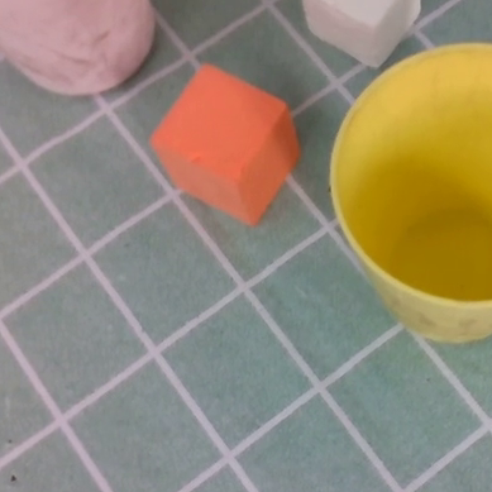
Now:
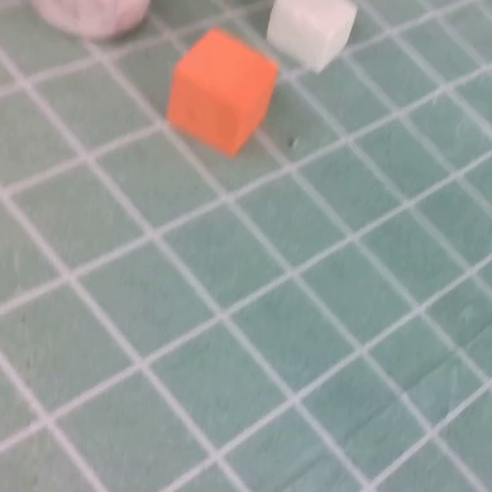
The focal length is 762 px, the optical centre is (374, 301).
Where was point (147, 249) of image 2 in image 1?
[146, 373]
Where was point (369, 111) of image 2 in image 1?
hidden
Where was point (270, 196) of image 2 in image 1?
[298, 276]
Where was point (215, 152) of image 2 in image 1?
[233, 222]
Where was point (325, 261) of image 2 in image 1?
[365, 364]
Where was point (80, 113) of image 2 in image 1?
[79, 196]
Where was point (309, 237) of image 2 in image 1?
[346, 329]
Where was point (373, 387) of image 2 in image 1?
out of view
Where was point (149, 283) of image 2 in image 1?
[147, 419]
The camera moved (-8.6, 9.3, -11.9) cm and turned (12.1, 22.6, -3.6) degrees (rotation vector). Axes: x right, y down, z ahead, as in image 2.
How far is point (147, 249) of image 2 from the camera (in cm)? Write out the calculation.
Same point in image 1: (146, 373)
Lens distortion: small
With the camera's turn undone = (146, 373) rotated by (-12.1, -22.6, 3.6) degrees = (-285, 552)
Parallax in x = -285 − 147 = -432 px
Pixels from centre = -285 − 374 = -659 px
Depth = (focal length × move right − pixels from centre × move ahead) ÷ parallax = (762 × (-8.6) − (-659) × (-11.9)) ÷ (-432) = (-6553.2 − 7842.1) ÷ (-432) = -14395.3 ÷ (-432) = 33.3 cm
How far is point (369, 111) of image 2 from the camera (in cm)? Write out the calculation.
Same point in image 1: hidden, so can't triangulate
Estimated depth ≈ 41.4 cm
